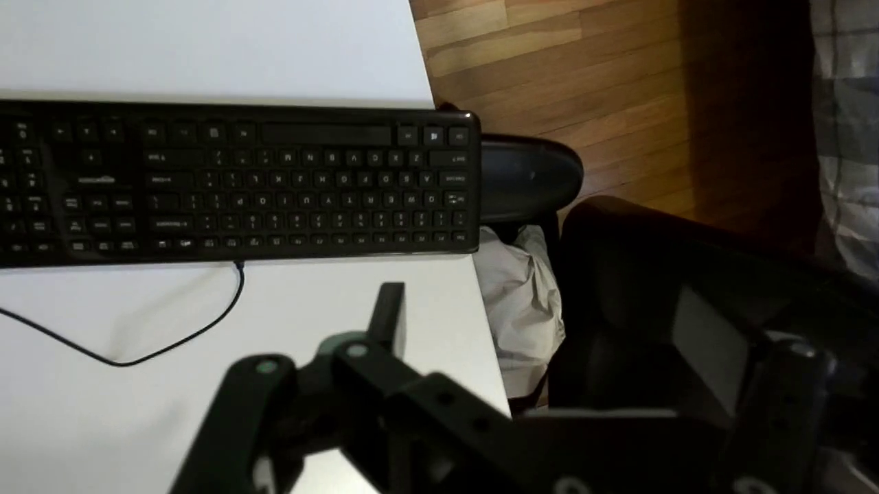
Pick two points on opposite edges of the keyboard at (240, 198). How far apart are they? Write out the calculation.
Real size ~ 13.6 cm
Edge pixels: (240, 106), (240, 259)
Apparent size = 259 - 106 = 153 px
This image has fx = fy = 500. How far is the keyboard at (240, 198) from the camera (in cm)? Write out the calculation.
Depth = focal length * real size / apparent size = 500 * 13.6 / 153 = 44.4 cm
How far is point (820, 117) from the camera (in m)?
0.97
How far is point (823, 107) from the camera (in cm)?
96.2
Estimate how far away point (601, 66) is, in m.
1.22
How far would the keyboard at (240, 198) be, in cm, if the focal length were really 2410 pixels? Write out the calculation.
Depth = focal length * real size / apparent size = 2410 * 13.6 / 153 = 214.2 cm
